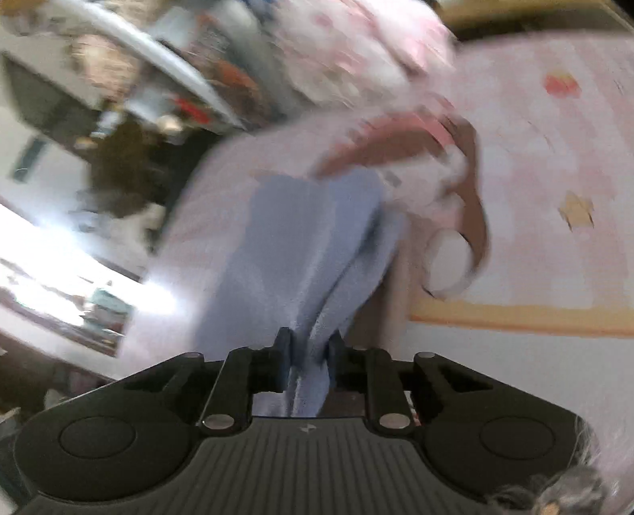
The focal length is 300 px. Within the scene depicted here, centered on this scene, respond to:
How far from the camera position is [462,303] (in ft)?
0.526

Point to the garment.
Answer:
[299,253]

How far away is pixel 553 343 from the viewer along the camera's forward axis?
114 mm

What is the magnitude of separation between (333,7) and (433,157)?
19.6 centimetres

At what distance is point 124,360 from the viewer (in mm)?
500

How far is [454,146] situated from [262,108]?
33.8cm

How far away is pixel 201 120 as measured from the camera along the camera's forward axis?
0.639 meters

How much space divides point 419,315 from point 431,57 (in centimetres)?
27.5

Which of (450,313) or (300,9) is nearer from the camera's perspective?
(450,313)

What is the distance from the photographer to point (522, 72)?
191 millimetres

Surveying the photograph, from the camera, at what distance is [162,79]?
0.770m

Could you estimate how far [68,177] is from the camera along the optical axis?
1895 mm

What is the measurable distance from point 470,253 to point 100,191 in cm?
82.6

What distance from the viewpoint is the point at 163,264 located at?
1.799 feet

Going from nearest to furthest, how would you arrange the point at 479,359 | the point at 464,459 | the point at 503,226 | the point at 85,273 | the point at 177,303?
1. the point at 464,459
2. the point at 479,359
3. the point at 503,226
4. the point at 177,303
5. the point at 85,273

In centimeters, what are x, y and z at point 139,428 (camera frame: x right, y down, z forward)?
(-3.6, 3.5, 4.6)

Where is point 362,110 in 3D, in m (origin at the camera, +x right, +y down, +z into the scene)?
(0.055, -0.174, 0.324)

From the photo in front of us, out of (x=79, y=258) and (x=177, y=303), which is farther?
(x=79, y=258)
